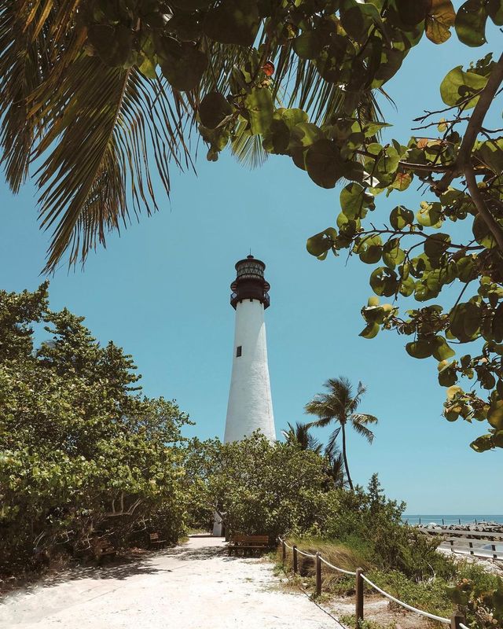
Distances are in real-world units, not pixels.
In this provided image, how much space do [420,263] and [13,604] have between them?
9337 mm

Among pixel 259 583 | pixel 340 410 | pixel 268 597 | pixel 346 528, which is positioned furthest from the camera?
pixel 340 410

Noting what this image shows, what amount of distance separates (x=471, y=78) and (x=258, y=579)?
11321mm

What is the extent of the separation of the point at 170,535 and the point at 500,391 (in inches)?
784

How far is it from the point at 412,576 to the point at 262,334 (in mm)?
18391

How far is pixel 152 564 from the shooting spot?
12.8m

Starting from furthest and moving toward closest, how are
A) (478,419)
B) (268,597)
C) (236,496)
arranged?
(236,496) → (268,597) → (478,419)

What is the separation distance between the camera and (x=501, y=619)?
1.25 metres

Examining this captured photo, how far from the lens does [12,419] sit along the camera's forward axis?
8.54 m

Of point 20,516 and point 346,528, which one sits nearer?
point 20,516

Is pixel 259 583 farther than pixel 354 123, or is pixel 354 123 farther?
pixel 259 583

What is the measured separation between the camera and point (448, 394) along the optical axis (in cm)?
230

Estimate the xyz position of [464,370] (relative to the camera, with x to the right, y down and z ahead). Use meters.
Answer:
(1.04, 0.27, 2.09)

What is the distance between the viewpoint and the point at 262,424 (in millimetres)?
23625

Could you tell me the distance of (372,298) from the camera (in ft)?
5.98

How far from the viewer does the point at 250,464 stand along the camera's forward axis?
17.4 m

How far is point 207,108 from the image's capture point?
3.29ft

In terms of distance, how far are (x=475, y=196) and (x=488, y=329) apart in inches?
23.2

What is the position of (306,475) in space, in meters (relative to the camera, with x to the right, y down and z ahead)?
(2.11, 6.20, 16.55)

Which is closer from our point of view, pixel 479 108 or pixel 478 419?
pixel 479 108

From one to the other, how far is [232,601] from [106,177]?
7766mm

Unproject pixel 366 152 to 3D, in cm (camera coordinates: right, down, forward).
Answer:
(31, -43, 115)

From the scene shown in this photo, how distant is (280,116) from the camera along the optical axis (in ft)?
3.52
